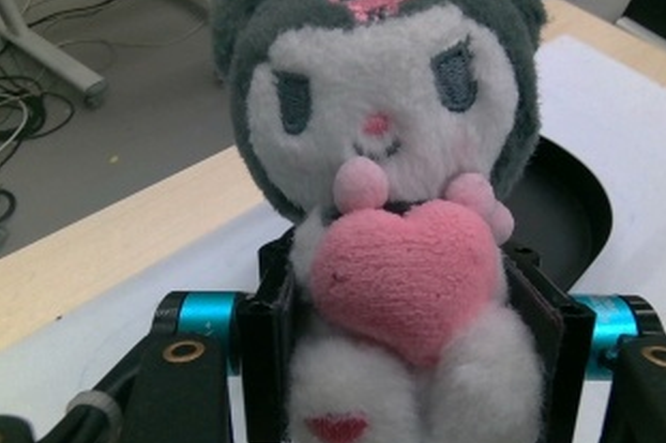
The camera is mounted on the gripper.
the pink heart seen at column 403, row 268 range from camera:
2 inches
width of the pink heart seen at column 403, row 268 in scene:
1 inch
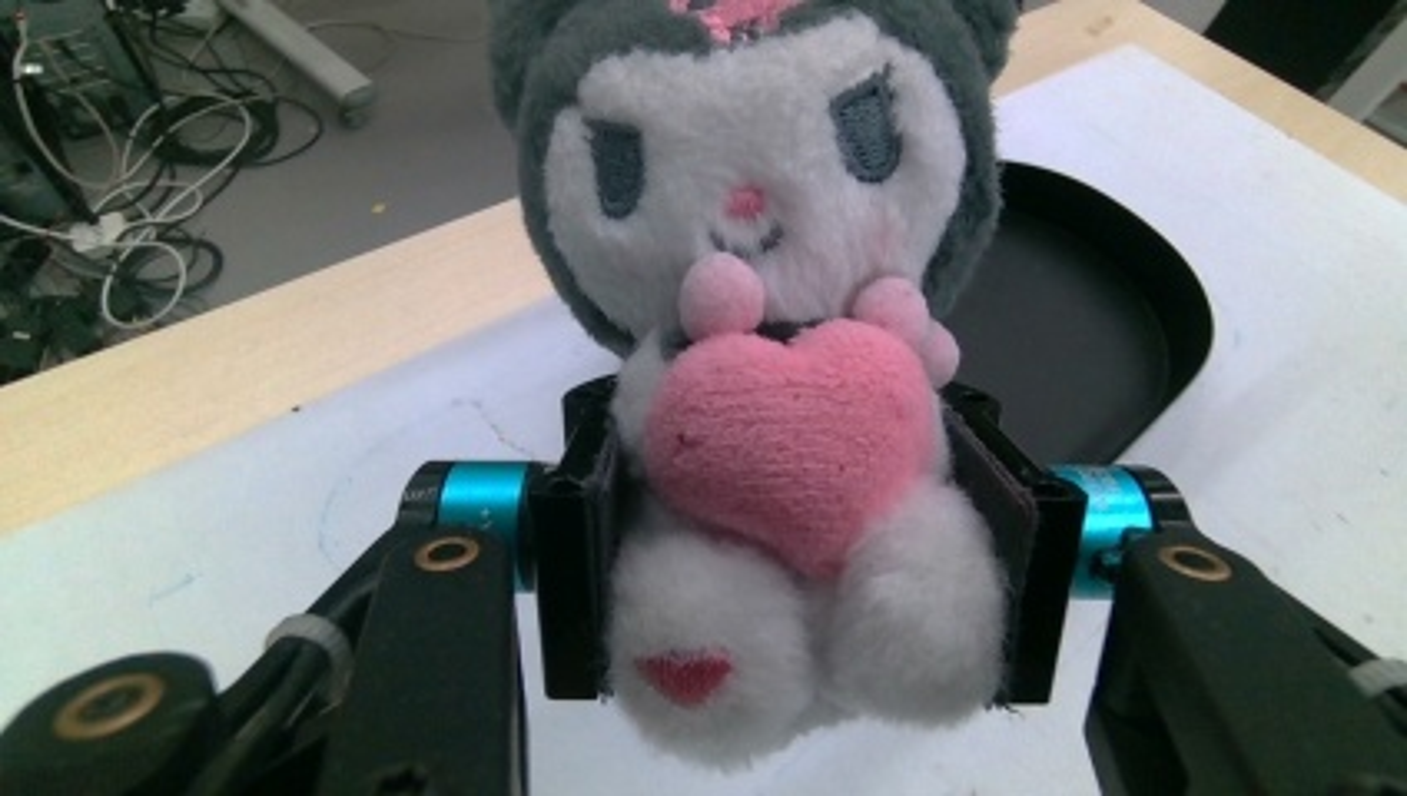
the pink heart seen at column 788, row 422 range from camera:
2 inches
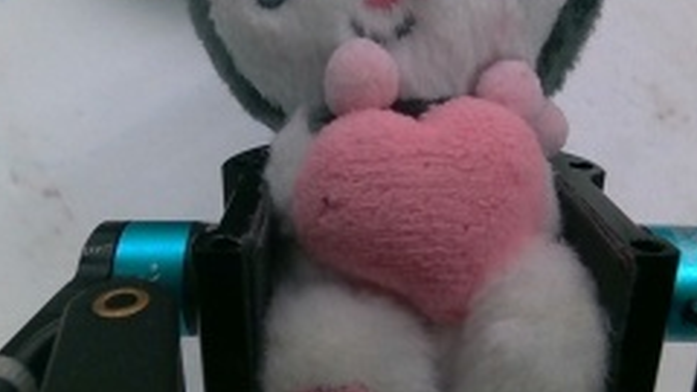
the pink heart seen at column 419, row 190 range from camera:
2 inches
